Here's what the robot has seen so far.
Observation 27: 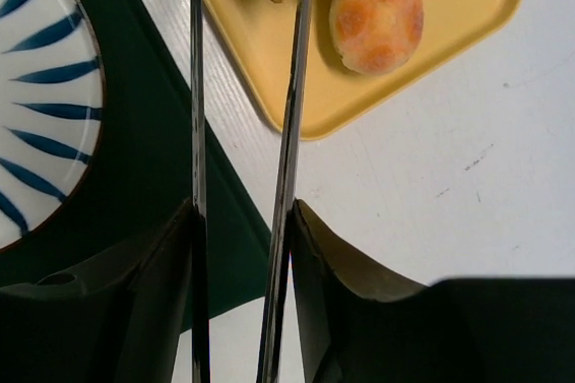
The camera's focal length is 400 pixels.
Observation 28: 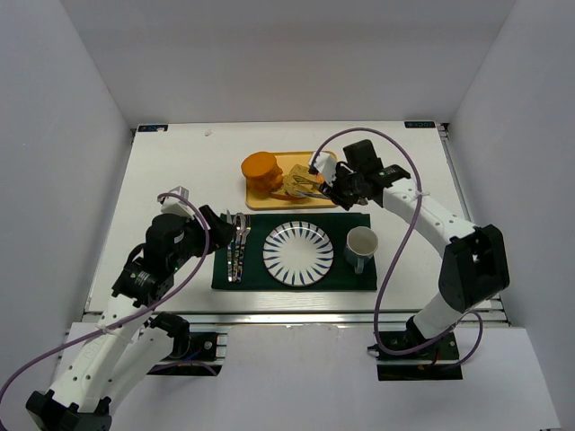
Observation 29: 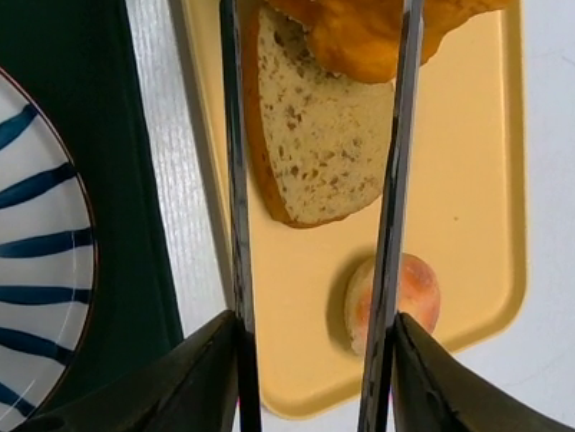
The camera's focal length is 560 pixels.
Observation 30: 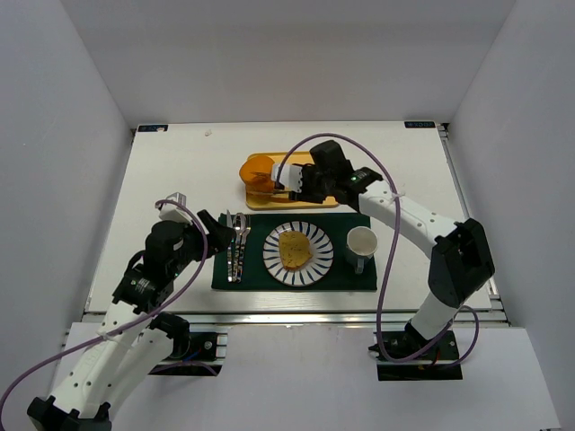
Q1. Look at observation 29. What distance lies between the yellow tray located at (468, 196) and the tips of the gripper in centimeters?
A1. approximately 25.7 cm

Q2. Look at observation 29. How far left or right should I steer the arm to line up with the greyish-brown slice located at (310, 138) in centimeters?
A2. left by 0.9 cm

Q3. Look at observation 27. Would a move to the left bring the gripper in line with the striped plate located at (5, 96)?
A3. yep

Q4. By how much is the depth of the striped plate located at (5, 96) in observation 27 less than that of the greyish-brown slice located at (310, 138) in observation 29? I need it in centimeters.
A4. 6.5 cm

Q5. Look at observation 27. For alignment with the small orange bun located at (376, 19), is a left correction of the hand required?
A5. nope

